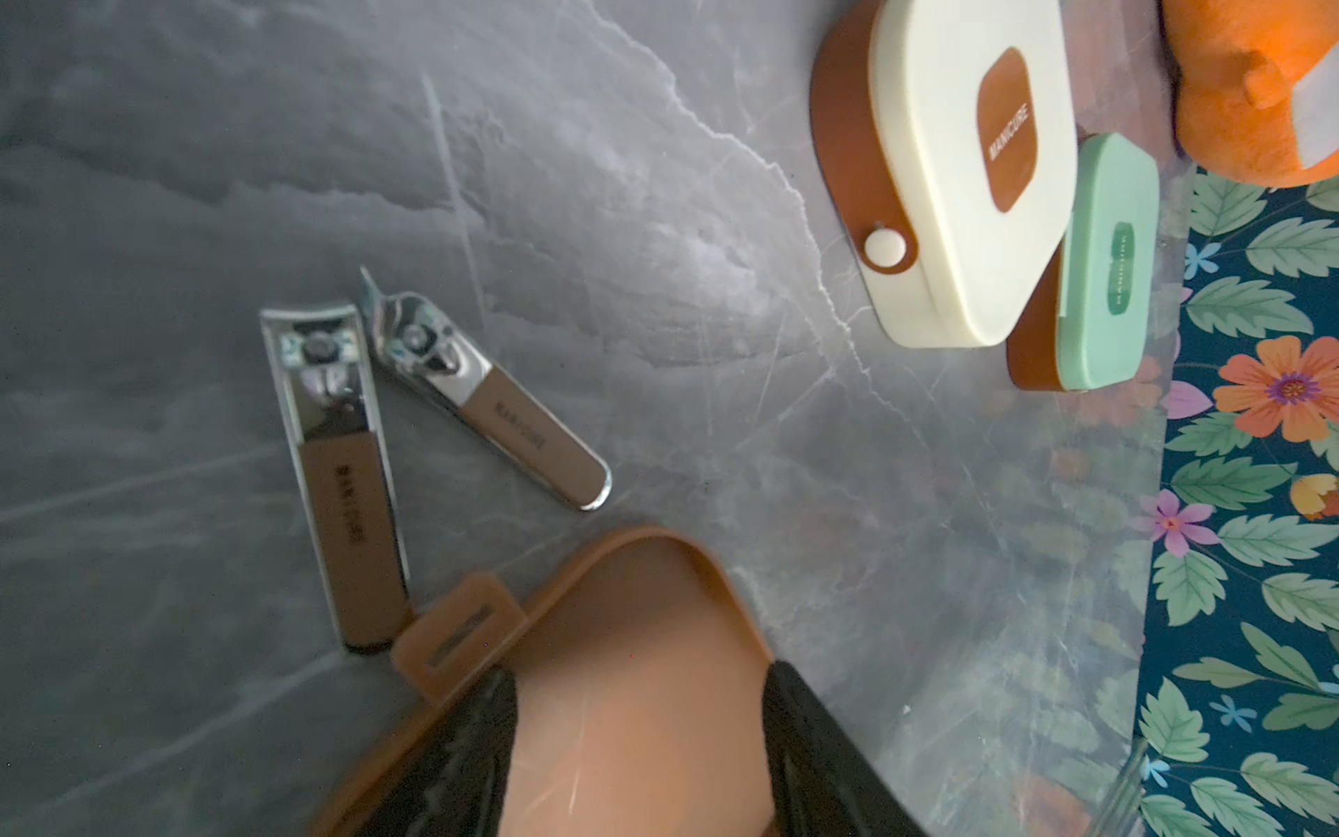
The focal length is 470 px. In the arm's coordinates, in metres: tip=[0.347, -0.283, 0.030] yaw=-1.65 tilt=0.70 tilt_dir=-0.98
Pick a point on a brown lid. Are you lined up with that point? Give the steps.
Brown lid: at (636, 653)
Spot straight below the gripper: (613, 653)
Gap right in the image ≈ 0.006 m
Gap up in the image ≈ -0.002 m
Image right, in the arm's axes = (cos(yaw), sin(yaw)) = (cos(-1.65), sin(-1.65)) = (-0.079, -0.997)
Image up, in the arm's axes = (-sin(yaw), cos(yaw)) = (0.997, -0.079)
Move = gap right × image right + gap up × image up = 0.006 × (-0.079, -0.997) + (-0.002) × (0.997, -0.079) = (-0.002, -0.006) m
New position = tip + move = (0.347, -0.283) + (-0.002, -0.006) = (0.345, -0.289) m
Distance to move = √((-0.002)² + (-0.006)²) = 0.006 m
Lined up (within 0.02 m)? 0.006 < 0.02, so yes
